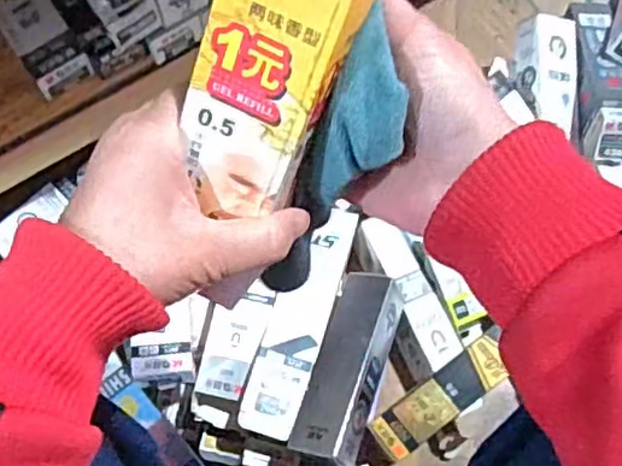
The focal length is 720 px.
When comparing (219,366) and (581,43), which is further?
(581,43)

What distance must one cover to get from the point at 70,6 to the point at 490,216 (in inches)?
19.79

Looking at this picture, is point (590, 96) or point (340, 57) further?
point (590, 96)

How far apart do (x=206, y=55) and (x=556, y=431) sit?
7.91 inches

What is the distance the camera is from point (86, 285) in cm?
27.3

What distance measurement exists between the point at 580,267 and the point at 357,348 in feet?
1.250

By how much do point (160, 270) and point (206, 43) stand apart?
8.9cm

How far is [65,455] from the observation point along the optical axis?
27.2cm

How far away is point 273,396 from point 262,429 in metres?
0.031

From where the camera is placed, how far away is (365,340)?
2.073ft

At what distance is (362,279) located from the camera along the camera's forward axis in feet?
2.193

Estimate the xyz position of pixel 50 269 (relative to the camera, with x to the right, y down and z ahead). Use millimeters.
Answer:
(-101, 15, 279)

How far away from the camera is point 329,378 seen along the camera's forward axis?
2.029ft

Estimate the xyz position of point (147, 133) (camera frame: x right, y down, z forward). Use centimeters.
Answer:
(-6.6, -3.9, 29.8)

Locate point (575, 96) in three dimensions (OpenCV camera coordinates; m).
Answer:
(0.269, -0.135, 0.763)

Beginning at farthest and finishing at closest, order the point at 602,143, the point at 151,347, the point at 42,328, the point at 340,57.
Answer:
the point at 602,143 > the point at 151,347 > the point at 340,57 > the point at 42,328

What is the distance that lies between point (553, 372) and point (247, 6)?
0.179 m

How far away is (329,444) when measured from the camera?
0.582m

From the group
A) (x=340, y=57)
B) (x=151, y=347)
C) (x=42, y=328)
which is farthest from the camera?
(x=151, y=347)

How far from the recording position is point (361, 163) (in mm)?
313

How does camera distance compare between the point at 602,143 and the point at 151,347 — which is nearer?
the point at 151,347

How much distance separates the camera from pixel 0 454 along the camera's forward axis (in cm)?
24.5

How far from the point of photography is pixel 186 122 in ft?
1.006
